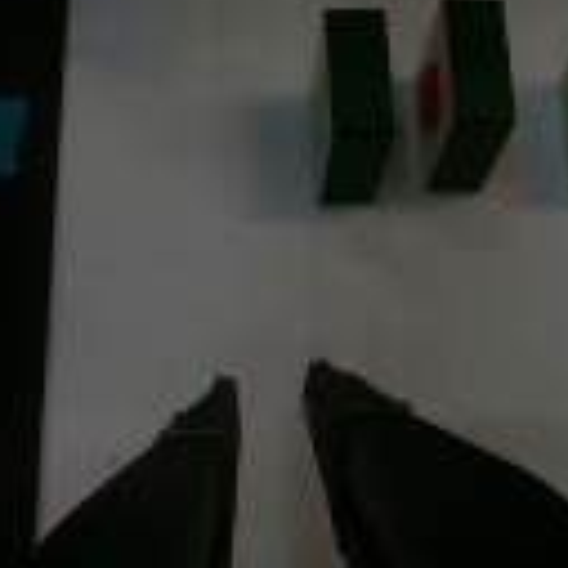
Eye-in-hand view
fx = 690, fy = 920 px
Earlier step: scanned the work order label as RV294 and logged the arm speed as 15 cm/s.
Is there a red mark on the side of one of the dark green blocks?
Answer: Yes, there is.
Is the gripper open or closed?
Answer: The gripper is open, with a gap between its two fingertips.
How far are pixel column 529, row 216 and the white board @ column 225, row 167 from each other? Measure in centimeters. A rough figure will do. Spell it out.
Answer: eleven centimetres
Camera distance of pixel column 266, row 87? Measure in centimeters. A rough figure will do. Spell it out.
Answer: twenty-six centimetres
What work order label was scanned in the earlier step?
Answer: The work order label scanned was RV294.
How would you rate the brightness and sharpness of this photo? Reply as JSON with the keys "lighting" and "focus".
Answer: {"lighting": "dim", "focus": "blurry"}
